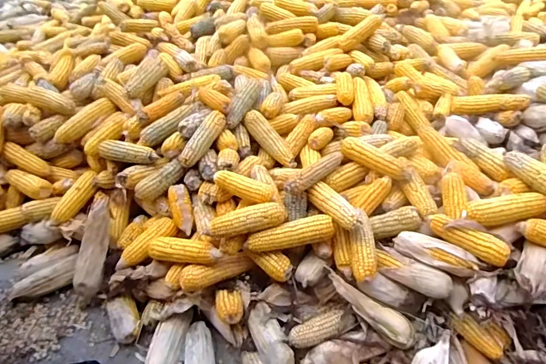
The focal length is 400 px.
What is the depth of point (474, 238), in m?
0.770
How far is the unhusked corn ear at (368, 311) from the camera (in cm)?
82.0
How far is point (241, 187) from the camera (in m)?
0.858
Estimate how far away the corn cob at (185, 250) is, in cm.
86.9
